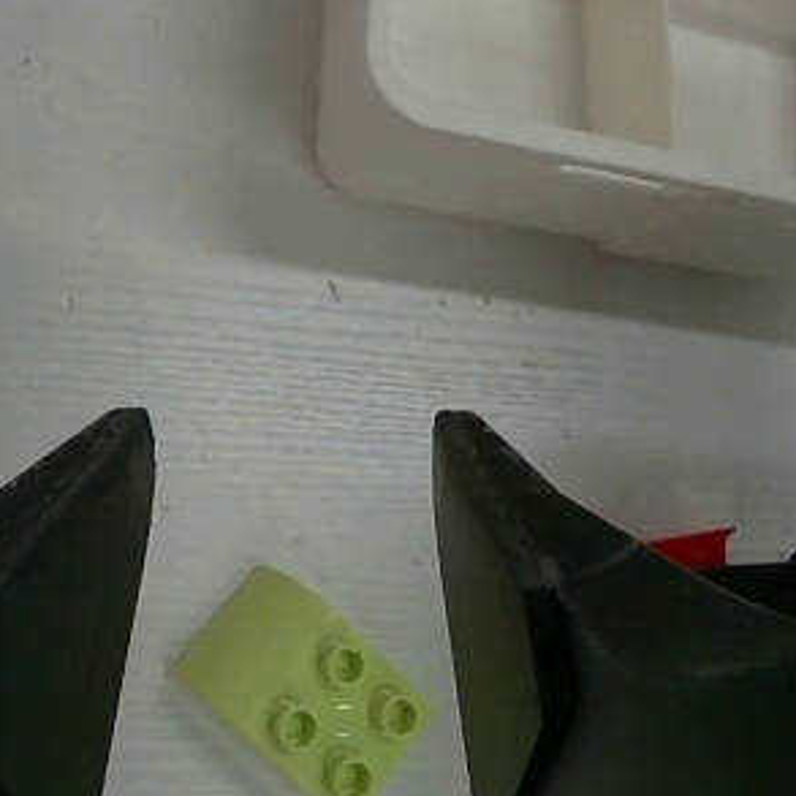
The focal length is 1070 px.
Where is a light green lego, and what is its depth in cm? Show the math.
Position in the image: (278, 666)
Endpoints: (217, 611), (396, 770)
Span in pixels = √((396 − 217)² + (770 − 611)²) = 239 px
Actual span ≈ 5.1 cm
Depth = focal length × actual span / span in pixels = 1070 × 5.1 / 239 = 22.8 cm
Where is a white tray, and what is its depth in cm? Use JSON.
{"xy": [623, 31], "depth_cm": 29.2}
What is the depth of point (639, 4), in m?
0.285
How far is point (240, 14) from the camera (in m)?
0.279
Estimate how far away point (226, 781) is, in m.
0.229
